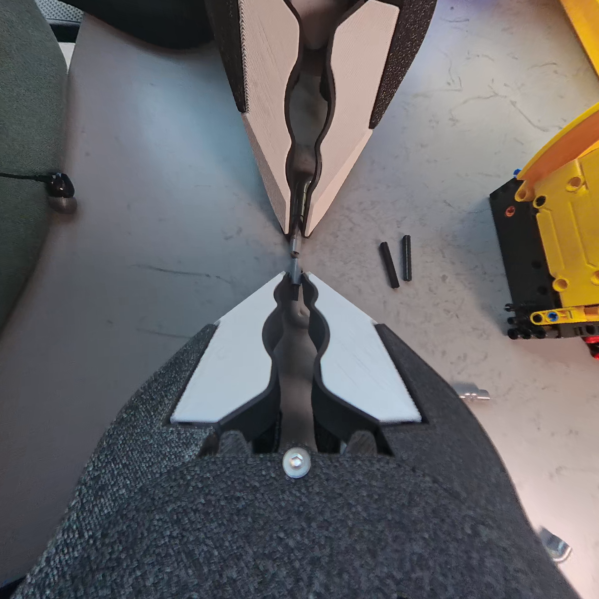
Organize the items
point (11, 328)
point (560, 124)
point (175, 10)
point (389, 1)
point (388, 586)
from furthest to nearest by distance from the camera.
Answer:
point (560, 124) > point (175, 10) > point (11, 328) > point (389, 1) > point (388, 586)

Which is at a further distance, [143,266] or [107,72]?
[107,72]

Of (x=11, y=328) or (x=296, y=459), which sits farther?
(x=11, y=328)

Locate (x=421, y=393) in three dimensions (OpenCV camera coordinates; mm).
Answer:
(34, 26, 70)

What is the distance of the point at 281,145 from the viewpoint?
12.6cm

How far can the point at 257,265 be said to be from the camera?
0.515 feet

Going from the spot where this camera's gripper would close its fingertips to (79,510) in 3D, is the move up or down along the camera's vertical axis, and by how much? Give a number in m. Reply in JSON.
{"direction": "down", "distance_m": 0.055}

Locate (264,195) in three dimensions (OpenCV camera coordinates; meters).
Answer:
(-0.023, -0.069, 0.166)

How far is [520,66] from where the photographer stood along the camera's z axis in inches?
8.33

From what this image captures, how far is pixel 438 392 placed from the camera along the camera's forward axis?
0.070 metres

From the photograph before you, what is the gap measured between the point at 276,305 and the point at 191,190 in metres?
0.110

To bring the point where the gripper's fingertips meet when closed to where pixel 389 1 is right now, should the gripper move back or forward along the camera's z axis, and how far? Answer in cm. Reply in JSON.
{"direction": "back", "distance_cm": 5.3}

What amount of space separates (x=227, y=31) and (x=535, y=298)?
8.33 inches

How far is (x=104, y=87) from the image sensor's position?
6.65 inches

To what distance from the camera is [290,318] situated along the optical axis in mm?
153

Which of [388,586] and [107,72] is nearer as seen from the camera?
[388,586]

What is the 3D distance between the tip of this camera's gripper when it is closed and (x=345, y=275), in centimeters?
3.1

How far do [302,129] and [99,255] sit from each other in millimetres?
156

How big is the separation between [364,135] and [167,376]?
0.134 m

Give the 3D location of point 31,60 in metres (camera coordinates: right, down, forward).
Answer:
(-0.153, -0.136, 0.144)

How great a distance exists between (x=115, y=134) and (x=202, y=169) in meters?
0.060

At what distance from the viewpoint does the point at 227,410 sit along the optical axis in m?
0.065

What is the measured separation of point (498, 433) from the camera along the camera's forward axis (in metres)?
0.152

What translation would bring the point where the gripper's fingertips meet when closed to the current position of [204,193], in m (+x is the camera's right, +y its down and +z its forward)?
(-0.061, -0.054, 0.009)

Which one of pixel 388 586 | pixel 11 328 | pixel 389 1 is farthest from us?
pixel 11 328

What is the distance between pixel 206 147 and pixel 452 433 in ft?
0.652

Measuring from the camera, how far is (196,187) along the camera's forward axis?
162 millimetres
